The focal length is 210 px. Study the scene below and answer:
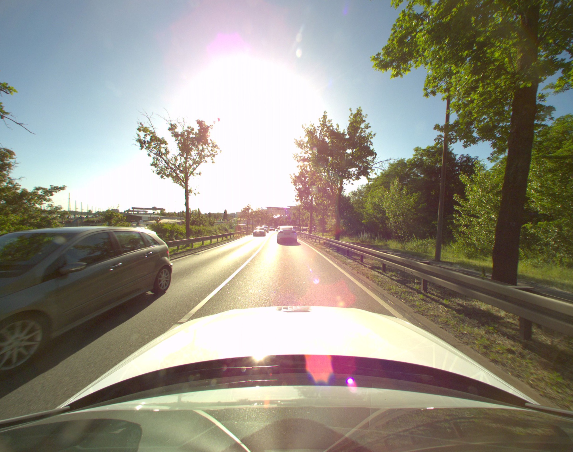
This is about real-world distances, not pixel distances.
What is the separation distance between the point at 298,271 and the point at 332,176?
9179 millimetres

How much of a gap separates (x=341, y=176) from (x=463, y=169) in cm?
1860

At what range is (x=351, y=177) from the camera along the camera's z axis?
15258 millimetres

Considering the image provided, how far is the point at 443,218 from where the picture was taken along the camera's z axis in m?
9.50

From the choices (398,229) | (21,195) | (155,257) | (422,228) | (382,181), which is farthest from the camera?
(382,181)

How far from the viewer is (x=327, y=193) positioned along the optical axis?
15463 mm

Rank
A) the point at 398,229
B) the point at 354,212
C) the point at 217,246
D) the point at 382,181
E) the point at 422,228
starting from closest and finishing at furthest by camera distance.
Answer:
the point at 217,246, the point at 422,228, the point at 398,229, the point at 382,181, the point at 354,212

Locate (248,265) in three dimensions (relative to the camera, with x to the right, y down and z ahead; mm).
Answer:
(-1651, 1593, 8446)

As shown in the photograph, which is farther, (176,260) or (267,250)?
(267,250)

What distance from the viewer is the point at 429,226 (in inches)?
783

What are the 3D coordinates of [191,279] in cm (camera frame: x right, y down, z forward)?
(-293, 160, 637)

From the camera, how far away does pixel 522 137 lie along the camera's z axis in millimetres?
3504

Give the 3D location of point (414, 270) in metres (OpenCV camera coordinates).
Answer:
(2.59, 0.96, 4.48)

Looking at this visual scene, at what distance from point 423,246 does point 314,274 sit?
9958mm

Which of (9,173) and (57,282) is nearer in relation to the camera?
(57,282)

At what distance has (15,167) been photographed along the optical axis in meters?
10.2

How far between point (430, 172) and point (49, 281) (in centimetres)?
3129

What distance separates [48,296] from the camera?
276 cm

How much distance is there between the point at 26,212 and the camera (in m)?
10.6

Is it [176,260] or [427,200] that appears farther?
[427,200]

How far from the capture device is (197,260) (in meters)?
10.0

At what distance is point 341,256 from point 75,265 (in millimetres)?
8999

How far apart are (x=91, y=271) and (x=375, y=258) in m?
6.49
